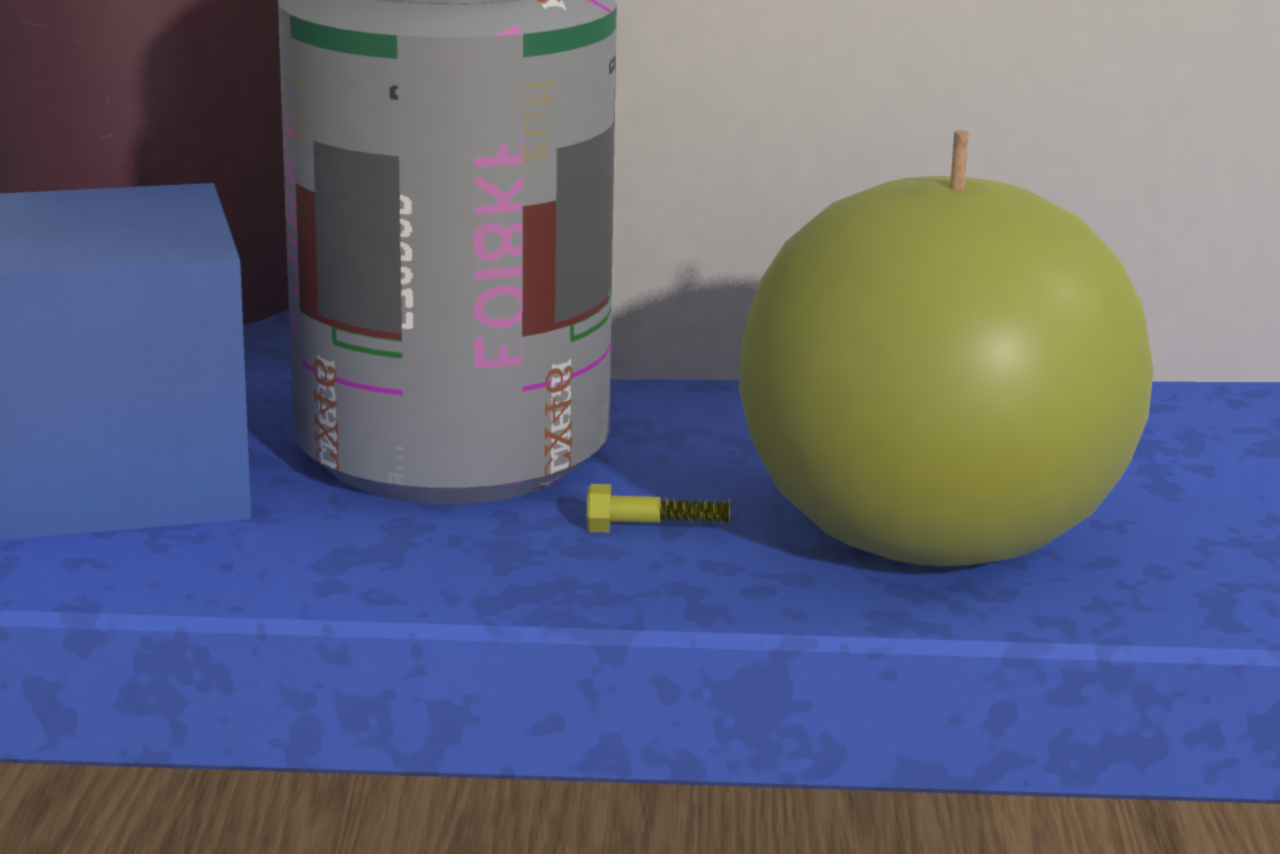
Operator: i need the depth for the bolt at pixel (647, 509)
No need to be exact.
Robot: 442 mm
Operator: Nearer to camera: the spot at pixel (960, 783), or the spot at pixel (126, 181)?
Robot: the spot at pixel (960, 783)
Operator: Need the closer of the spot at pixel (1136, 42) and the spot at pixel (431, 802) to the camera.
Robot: the spot at pixel (1136, 42)
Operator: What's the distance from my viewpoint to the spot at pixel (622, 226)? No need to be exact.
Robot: 507 mm
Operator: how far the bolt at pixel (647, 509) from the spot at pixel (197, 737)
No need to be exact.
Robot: 92 mm
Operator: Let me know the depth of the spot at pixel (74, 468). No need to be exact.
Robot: 434 mm
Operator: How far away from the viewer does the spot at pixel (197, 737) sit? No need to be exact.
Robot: 415 mm
